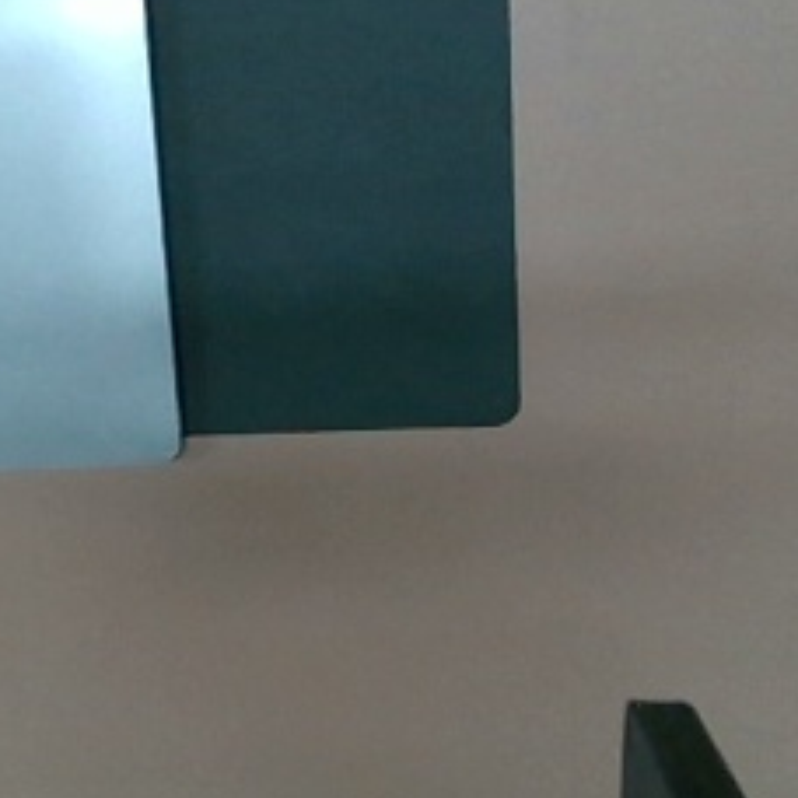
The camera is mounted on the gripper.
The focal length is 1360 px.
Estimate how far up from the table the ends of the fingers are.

About 0.412 m

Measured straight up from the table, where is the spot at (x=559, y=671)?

About 0.000 m

